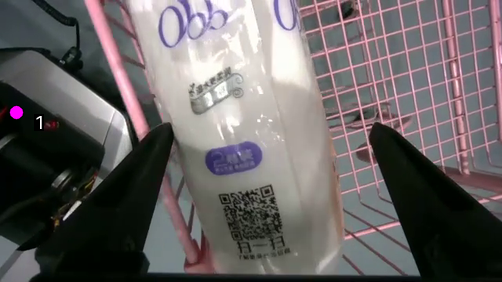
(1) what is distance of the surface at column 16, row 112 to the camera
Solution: 0.586 meters.
